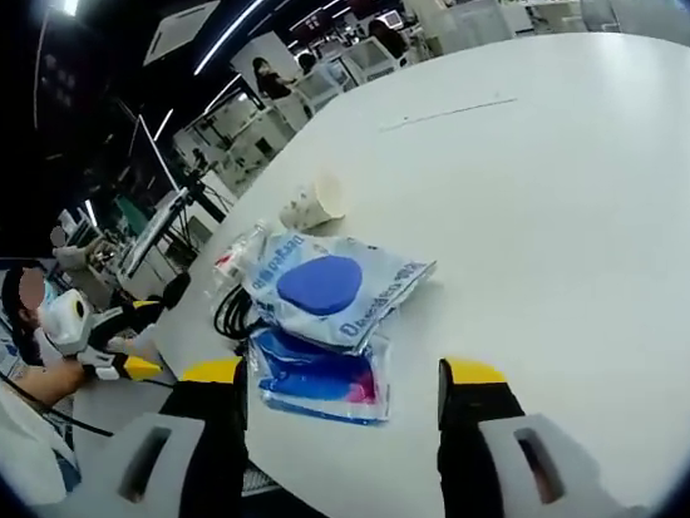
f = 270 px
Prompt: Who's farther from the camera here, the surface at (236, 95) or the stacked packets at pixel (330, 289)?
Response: the surface at (236, 95)

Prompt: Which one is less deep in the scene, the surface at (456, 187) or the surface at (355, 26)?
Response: the surface at (456, 187)

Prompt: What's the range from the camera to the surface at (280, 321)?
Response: approximately 8.7 inches

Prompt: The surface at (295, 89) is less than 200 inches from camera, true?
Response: yes

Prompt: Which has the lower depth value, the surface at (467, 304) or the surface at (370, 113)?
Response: the surface at (467, 304)

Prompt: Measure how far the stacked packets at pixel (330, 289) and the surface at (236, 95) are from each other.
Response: approximately 213.7 inches

